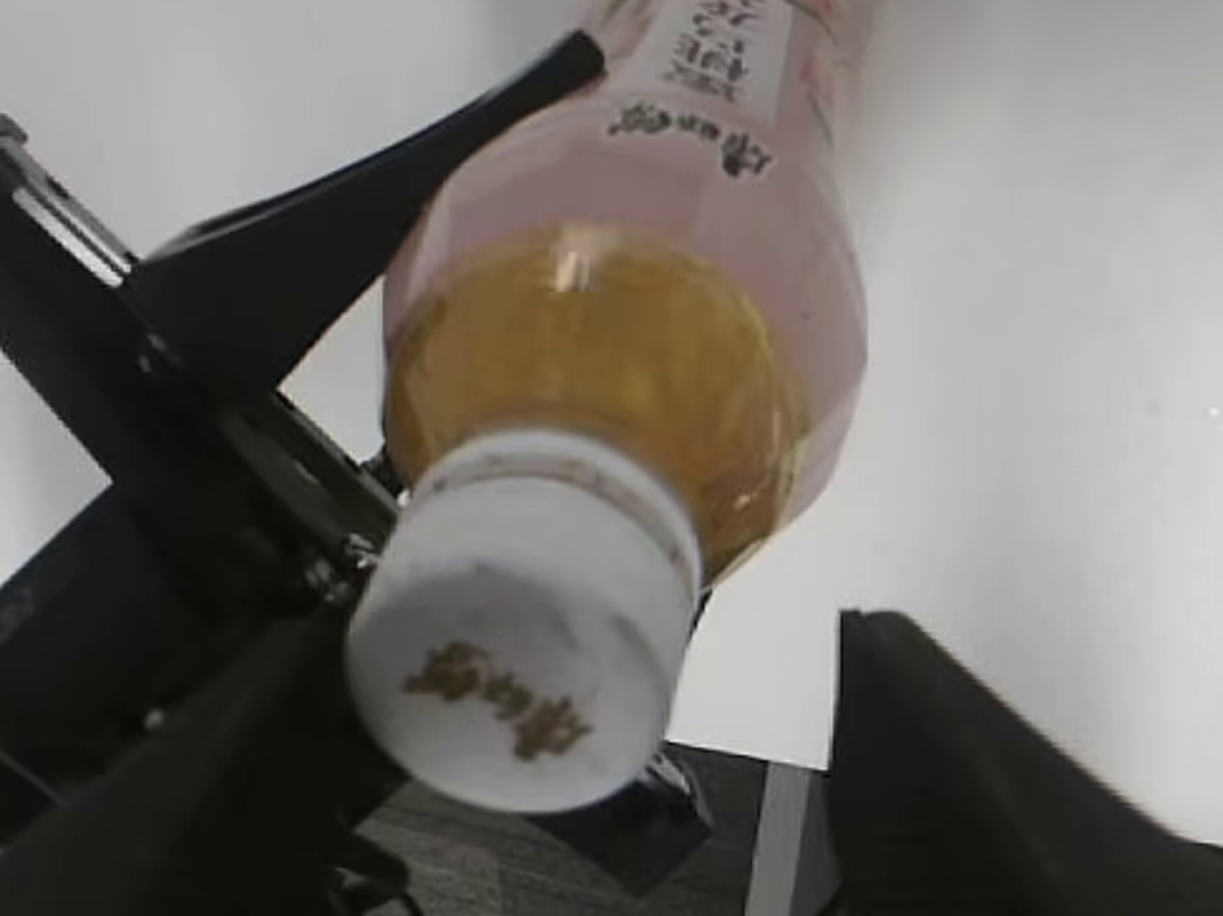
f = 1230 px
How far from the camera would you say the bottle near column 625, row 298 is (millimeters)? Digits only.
120
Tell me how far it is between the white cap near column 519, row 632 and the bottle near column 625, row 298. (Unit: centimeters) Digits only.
3.8
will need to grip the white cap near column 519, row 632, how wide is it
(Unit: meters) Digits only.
0.026
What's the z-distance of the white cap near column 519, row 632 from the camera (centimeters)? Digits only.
9.8
